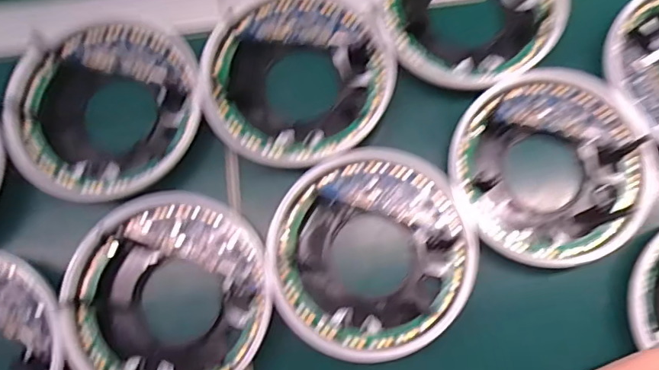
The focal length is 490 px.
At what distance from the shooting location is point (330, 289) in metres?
0.33

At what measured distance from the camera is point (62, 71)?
0.38 meters

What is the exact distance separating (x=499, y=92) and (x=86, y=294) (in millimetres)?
308

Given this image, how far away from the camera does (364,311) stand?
32.1 cm

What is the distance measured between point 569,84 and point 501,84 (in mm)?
48

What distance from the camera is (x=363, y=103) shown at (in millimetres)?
355

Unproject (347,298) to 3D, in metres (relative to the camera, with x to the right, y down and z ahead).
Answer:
(0.012, 0.076, 0.324)

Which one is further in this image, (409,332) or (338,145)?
(338,145)

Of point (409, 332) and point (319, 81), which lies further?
point (319, 81)

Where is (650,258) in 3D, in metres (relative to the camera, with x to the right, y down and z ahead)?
(0.208, 0.048, 0.300)

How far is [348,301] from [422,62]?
0.576 ft

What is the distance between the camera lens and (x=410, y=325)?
31.1 cm

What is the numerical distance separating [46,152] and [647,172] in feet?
1.35

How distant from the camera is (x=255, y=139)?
34.4 centimetres

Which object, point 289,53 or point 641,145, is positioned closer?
point 641,145

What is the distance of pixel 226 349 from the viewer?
1.063 feet

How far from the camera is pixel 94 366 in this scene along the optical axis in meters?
0.32

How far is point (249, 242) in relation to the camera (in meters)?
0.33

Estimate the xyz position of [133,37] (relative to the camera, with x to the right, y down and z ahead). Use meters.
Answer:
(-0.143, -0.108, 0.377)

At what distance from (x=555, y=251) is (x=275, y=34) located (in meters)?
0.25

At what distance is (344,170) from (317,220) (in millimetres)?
39
